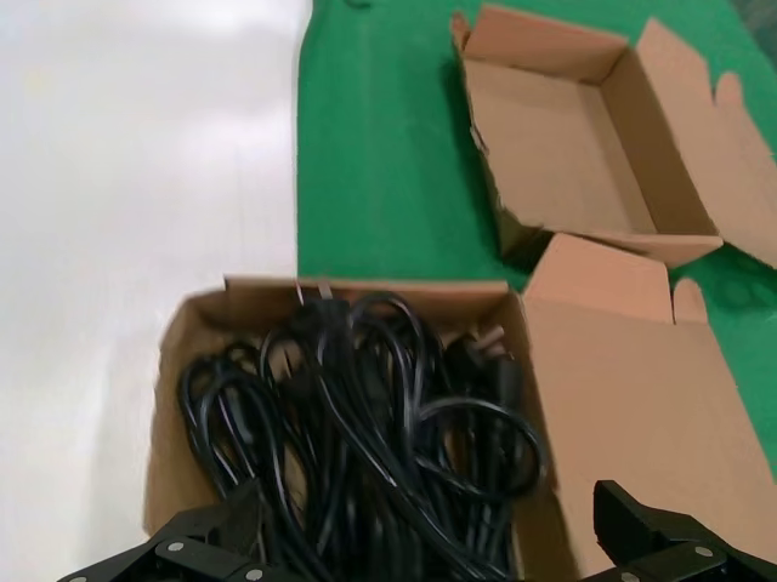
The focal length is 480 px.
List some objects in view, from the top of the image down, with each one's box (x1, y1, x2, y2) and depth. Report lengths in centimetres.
1. green cloth: [297, 0, 777, 470]; 39.4 cm
2. brown cardboard box: [452, 6, 777, 266]; 49.6 cm
3. brown cardboard box: [146, 235, 777, 581]; 33.3 cm
4. black power cable: [178, 293, 546, 582]; 22.2 cm

